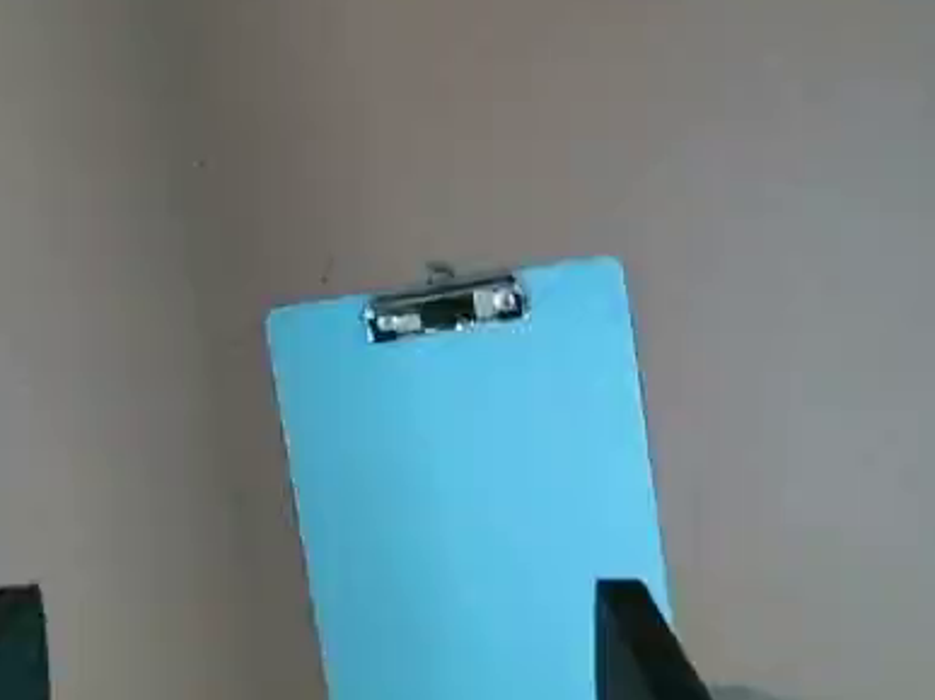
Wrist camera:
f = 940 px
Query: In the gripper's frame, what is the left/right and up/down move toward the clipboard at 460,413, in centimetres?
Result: 5.6 cm to the right; 8.9 cm down
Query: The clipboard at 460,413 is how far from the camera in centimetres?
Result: 57.7 cm
